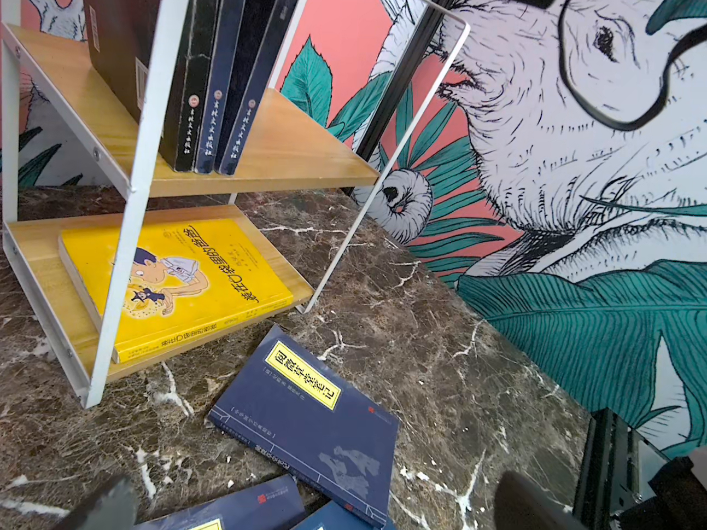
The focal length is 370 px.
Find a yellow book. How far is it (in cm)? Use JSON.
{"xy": [203, 282], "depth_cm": 40.6}
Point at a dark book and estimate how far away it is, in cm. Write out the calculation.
Position in the image: (287, 407)
Edge pixels: (240, 371), (390, 483)
Size in the image = √((390 − 240)² + (483 − 371)²) = 187 px
Actual size ≈ 18.5 cm
Distance from the camera = focal length × actual size ÷ size in the image = 370 × 18.5 ÷ 187 = 36.6 cm
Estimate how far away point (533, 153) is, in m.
0.72
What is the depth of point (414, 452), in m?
0.43
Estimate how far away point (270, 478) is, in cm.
33.8
